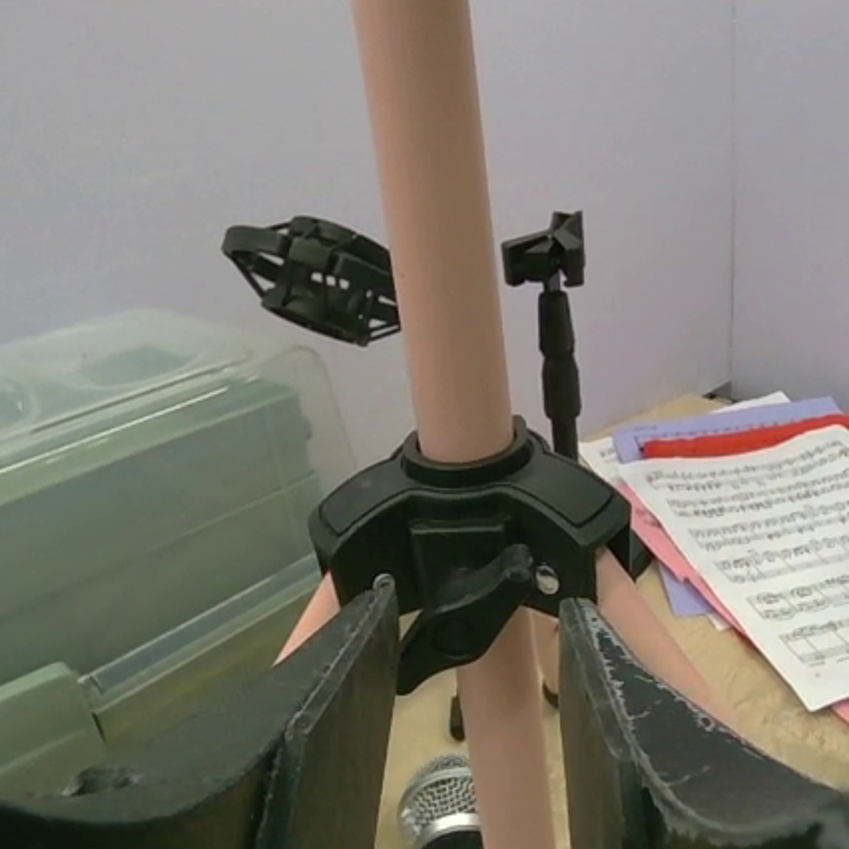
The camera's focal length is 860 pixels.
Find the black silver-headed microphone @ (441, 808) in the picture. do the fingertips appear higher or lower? higher
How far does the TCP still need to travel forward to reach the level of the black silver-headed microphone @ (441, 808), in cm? 5.9 cm
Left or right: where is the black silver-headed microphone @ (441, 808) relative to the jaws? left
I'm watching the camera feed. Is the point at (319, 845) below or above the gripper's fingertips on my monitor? below
